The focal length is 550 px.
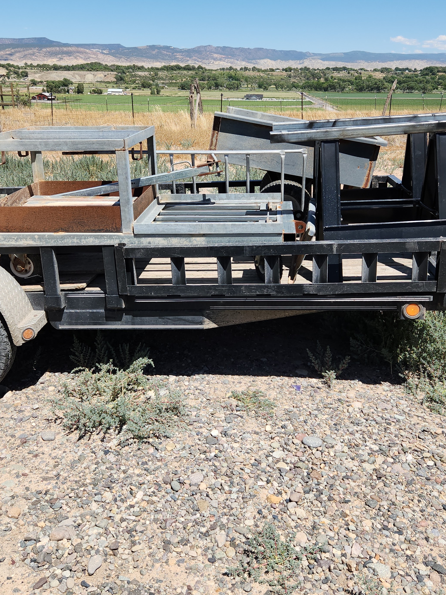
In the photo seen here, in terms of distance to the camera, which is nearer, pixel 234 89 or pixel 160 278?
pixel 160 278

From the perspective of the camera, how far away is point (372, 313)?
16.0 ft

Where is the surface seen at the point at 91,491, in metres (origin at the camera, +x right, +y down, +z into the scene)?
(-0.75, 1.10, 3.21)

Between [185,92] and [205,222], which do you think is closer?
[205,222]

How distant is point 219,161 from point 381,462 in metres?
4.29

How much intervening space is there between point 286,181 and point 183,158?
25.3 ft

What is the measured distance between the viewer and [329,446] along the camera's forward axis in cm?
360

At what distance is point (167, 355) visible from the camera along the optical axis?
4687mm

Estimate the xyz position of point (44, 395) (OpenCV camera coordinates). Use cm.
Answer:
(-134, 73, 415)

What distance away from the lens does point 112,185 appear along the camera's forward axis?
15.6 feet

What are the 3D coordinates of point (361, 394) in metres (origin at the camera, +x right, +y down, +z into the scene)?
(1.02, 0.71, 4.16)

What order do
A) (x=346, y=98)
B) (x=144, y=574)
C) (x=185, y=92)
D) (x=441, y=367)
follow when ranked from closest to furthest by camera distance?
(x=144, y=574) < (x=441, y=367) < (x=346, y=98) < (x=185, y=92)

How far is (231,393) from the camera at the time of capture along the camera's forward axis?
4109 mm

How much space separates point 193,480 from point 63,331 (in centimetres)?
233

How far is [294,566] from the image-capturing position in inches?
108

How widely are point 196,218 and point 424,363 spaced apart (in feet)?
6.93

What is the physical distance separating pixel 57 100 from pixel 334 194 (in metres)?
57.2

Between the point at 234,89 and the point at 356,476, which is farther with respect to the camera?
the point at 234,89

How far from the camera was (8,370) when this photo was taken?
12.7 feet

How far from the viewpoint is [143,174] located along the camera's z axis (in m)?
11.3

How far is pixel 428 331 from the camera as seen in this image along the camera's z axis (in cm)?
448

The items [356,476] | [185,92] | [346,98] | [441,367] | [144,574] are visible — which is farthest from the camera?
[185,92]

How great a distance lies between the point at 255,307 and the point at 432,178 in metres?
1.65
